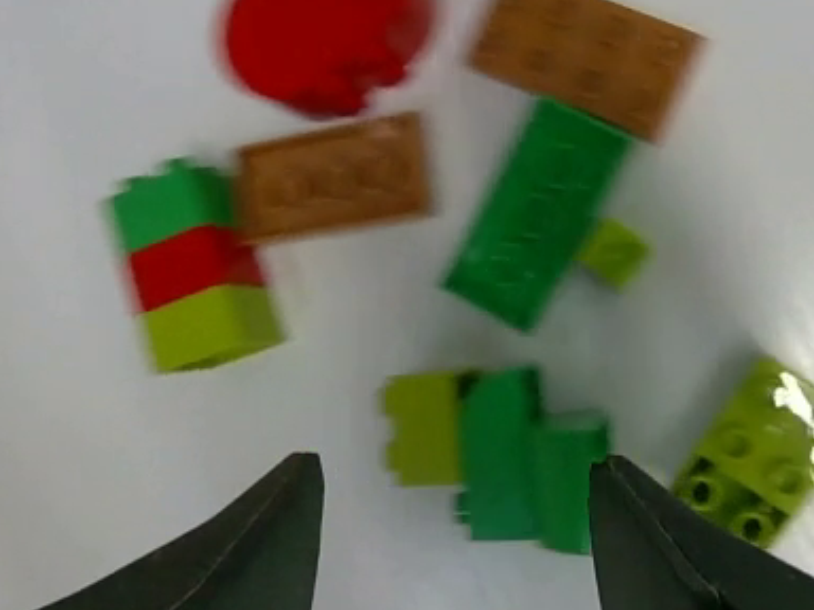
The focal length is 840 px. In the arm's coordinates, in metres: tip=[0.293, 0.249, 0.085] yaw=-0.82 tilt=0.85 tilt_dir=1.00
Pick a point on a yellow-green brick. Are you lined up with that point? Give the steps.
Yellow-green brick: at (766, 452)
Where the gripper would land if lowered straight down: (535, 425)
Offset right in the image ≈ 0.059 m
Offset up in the image ≈ -0.007 m
Image right, in the arm's axes = (cos(yaw), sin(yaw)) = (cos(-0.82), sin(-0.82)) = (0.682, -0.731)
Image up, in the arm's axes = (-sin(yaw), cos(yaw)) = (0.731, 0.682)
Move = offset right · image right + offset up · image up = 0.059 · (0.682, -0.731) + (-0.007) · (0.731, 0.682) = (0.035, -0.048) m
Target = tip + move = (0.293, 0.249) + (0.035, -0.048) = (0.328, 0.201) m
Distance to move = √(0.035² + (-0.048)²) = 0.059 m
Lined up (within 0.02 m)? 0.059 ≥ 0.02, so no
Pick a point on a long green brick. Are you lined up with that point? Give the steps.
Long green brick: at (539, 208)
Where the gripper would land if lowered straight down: (535, 425)
Offset right in the image ≈ -0.004 m
Offset up in the image ≈ 0.061 m
Image right, in the arm's axes = (cos(yaw), sin(yaw)) = (cos(-0.82), sin(-0.82)) = (0.682, -0.731)
Image up, in the arm's axes = (-sin(yaw), cos(yaw)) = (0.731, 0.682)
Move = offset right · image right + offset up · image up = -0.004 · (0.682, -0.731) + 0.061 · (0.731, 0.682) = (0.042, 0.045) m
Target = tip + move = (0.293, 0.249) + (0.042, 0.045) = (0.335, 0.294) m
Distance to move = √(0.042² + 0.045²) = 0.062 m
Lined up (within 0.02 m)? 0.062 ≥ 0.02, so no
